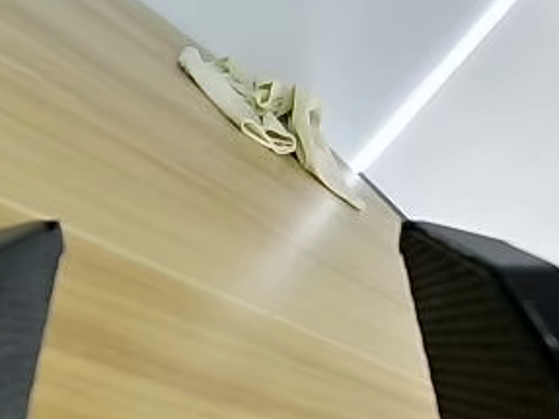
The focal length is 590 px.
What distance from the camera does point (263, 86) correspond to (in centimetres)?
77.0

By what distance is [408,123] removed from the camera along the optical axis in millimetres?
1045

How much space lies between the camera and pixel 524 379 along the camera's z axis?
2.75 inches

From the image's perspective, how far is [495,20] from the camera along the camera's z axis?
39.80 inches

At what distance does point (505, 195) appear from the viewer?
3.127 ft

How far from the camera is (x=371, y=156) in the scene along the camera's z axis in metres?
1.056

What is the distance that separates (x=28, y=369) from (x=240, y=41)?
79.0cm

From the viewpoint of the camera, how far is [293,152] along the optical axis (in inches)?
30.04

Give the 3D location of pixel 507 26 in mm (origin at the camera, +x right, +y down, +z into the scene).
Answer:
(354, -291, 1007)

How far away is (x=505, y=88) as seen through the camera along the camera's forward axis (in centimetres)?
98.8

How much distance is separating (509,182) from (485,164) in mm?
43

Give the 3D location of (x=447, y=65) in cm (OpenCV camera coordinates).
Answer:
(26.5, -23.4, 101.4)

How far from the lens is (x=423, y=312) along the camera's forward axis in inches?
3.83

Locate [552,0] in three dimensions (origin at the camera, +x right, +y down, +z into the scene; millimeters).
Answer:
(411, -322, 988)

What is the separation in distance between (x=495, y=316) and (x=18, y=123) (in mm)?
267
